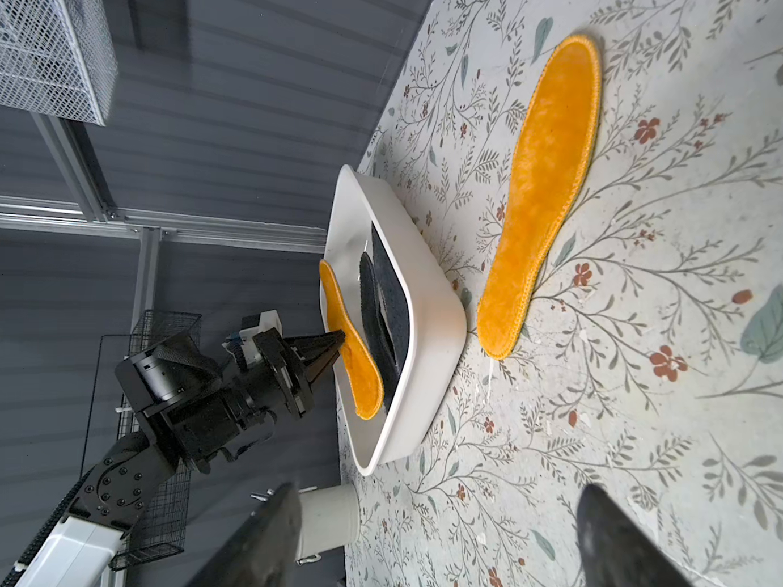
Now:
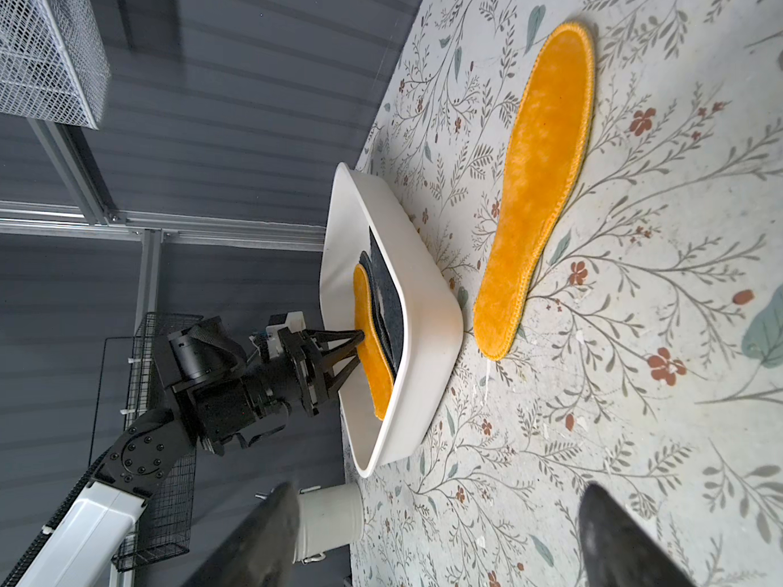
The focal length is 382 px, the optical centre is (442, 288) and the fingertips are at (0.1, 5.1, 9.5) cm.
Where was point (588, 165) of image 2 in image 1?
[594, 171]
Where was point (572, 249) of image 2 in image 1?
[577, 251]
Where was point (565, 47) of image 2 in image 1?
[572, 58]
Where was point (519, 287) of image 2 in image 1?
[524, 288]
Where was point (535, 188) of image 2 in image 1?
[541, 192]
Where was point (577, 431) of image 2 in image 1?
[580, 427]
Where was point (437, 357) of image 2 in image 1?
[440, 356]
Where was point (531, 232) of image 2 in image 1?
[536, 235]
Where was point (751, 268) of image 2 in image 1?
[750, 269]
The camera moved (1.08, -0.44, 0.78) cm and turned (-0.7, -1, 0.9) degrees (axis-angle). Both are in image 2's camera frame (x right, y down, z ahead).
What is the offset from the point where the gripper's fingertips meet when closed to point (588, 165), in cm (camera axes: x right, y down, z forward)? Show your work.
In image 1: (594, 171)
Lens distortion: small
Corrected for the turn = (594, 171) rotated by (0.7, 1, -0.9) degrees = (600, 163)
Disparity in x = 600 - 588 = 12 px
Pixels from centre = 600 - 442 = 158 px
Depth = (focal length * move right - pixels from centre * move ahead) / disparity = (382 * 1.08 - 158 * 0.78) / 12 = (412.56 - 123.24) / 12 = 289.32 / 12 = 24.1 cm
Right of the camera ~ 9.3 cm
Down from the camera ~ -7.3 cm
Offset = (right, down, depth) - fingertips = (9.3, -7.3, 24.1) - (0.1, 5.1, 9.5) = (9.2, -12.4, 14.6) cm
Between the fingers? no
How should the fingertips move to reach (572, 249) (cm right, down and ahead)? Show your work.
In image 1: (577, 251)
Lens distortion: small
Corrected for the turn = (577, 251) rotated by (0.7, 1, -0.9) degrees = (584, 244)
Disparity in x = 584 - 572 = 12 px
Pixels from centre = 584 - 442 = 142 px
Depth = (focal length * move right - pixels from centre * move ahead) / disparity = (382 * 1.08 - 142 * 0.78) / 12 = (412.56 - 110.76) / 12 = 301.8 / 12 = 25.2 cm
Right of the camera ~ 8.6 cm
Down from the camera ~ -2.4 cm
Offset = (right, down, depth) - fingertips = (8.6, -2.4, 25.2) - (0.1, 5.1, 9.5) = (8.5, -7.5, 15.7) cm
Between the fingers? no
